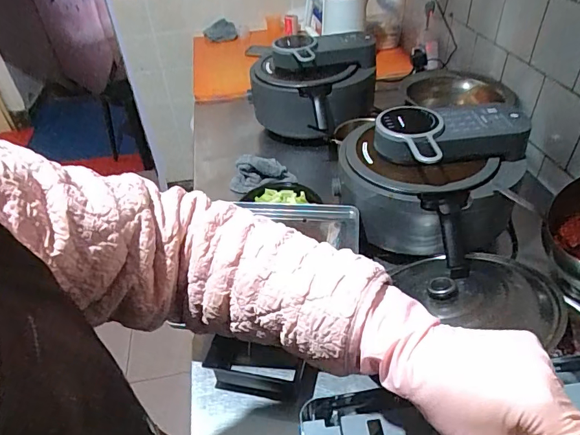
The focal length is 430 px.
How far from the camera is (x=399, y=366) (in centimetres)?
26.2

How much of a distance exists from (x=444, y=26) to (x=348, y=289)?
3.993ft

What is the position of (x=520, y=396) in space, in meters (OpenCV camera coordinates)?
(0.119, 0.093, 0.221)

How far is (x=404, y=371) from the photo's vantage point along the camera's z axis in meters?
0.26

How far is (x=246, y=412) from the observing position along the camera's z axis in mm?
647

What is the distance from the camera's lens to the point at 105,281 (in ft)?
0.97

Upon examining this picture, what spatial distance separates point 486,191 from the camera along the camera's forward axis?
0.72m

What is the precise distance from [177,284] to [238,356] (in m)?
0.39

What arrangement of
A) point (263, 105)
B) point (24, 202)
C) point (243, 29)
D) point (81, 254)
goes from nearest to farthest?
1. point (24, 202)
2. point (81, 254)
3. point (263, 105)
4. point (243, 29)

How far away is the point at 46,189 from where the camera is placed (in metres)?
0.27

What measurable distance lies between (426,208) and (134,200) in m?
0.52

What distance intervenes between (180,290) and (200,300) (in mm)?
25

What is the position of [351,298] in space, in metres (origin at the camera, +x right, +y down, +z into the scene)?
(0.040, 0.053, 0.283)

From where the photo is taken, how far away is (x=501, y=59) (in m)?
1.17

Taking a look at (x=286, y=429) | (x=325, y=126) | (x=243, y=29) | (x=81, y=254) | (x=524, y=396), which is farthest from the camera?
(x=243, y=29)

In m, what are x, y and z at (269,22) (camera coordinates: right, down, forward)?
(-0.081, -0.780, 1.760)

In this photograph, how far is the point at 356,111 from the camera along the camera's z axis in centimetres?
116.1

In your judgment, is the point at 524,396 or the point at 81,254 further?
the point at 81,254

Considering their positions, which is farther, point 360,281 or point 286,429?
point 286,429

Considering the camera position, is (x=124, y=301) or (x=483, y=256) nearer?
(x=124, y=301)

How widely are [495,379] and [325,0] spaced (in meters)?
1.32

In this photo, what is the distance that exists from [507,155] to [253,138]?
1042mm

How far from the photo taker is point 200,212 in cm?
35.3
